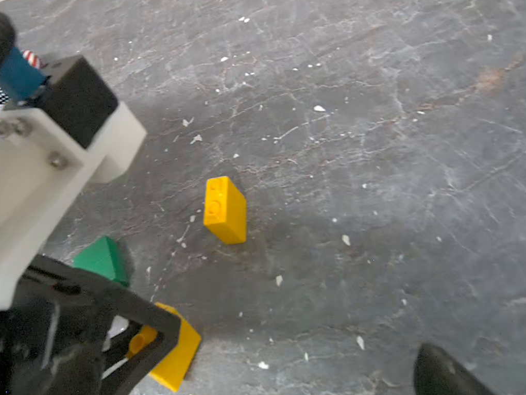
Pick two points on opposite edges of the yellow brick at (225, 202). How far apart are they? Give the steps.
True size ≈ 4.4 cm
Edge pixels: (225, 176), (225, 242)
Size in the image = 242 − 176 = 66 px
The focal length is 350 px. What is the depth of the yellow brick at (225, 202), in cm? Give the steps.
Depth = focal length × true size ÷ size in the image = 350 × 4.4 ÷ 66 = 23.3 cm
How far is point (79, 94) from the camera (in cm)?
13.1
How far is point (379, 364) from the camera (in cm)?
19.1
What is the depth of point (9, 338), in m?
0.116
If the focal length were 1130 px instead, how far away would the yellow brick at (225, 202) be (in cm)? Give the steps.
Depth = focal length × true size ÷ size in the image = 1130 × 4.4 ÷ 66 = 75.3 cm
